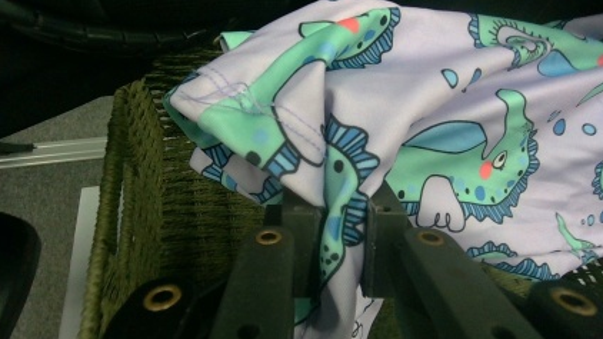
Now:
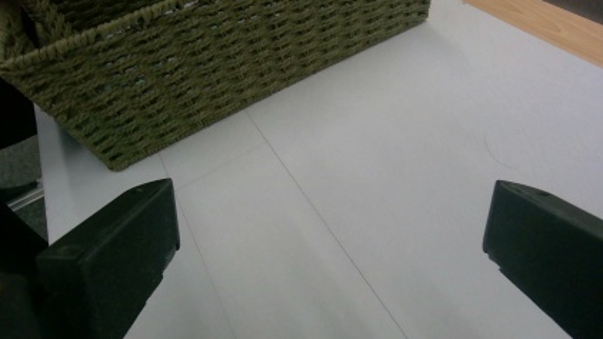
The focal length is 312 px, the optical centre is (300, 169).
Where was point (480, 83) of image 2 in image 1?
out of view
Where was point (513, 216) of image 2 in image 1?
on the gripper
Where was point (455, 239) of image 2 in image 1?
out of view
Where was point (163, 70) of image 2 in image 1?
out of view
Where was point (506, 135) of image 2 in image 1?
out of view
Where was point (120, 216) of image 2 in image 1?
on the gripper
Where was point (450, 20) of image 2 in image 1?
out of view
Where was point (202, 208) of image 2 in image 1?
out of view
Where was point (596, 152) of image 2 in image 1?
out of view
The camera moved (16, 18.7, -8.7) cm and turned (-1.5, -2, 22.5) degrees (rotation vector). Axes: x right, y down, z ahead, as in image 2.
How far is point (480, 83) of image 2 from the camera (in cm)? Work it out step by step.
Match in image 1: out of view, so can't triangulate
Depth ≈ 29.5 cm
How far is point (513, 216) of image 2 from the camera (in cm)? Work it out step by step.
Match in image 1: it moves with the camera, so can't triangulate
Depth ≈ 7.9 cm
